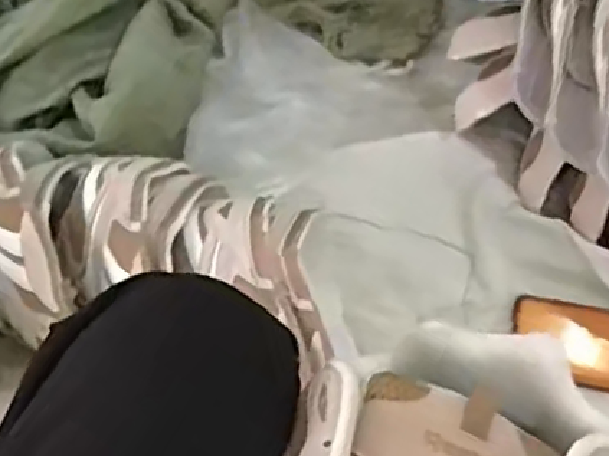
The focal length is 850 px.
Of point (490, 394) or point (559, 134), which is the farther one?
point (559, 134)

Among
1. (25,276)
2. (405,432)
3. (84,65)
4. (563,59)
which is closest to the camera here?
(405,432)

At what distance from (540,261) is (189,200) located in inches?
13.30

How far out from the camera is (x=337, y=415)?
0.318 m

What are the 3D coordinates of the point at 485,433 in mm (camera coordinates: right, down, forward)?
(72, 82, 336)

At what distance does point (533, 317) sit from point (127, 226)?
370mm

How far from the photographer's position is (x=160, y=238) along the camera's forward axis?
2.018ft

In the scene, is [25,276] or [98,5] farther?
[98,5]

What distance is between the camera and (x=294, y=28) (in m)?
0.925

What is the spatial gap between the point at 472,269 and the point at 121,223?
32.7 centimetres

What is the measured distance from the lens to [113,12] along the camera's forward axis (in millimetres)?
803

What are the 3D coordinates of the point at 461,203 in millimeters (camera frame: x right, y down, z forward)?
(148, -23, 797)

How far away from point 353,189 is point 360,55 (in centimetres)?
17.3

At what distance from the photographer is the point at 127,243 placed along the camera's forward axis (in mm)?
622

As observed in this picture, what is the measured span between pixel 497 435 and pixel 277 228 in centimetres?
30.5

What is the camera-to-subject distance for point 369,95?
0.907 metres

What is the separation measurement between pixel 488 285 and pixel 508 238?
0.170 ft

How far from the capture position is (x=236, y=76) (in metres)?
0.878

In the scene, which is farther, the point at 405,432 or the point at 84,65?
the point at 84,65

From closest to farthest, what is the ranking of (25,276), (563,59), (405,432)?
1. (405,432)
2. (25,276)
3. (563,59)

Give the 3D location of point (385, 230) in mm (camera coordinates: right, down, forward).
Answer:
(78, 3, 817)

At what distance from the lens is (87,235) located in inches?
25.64

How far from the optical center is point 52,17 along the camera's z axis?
0.762 metres
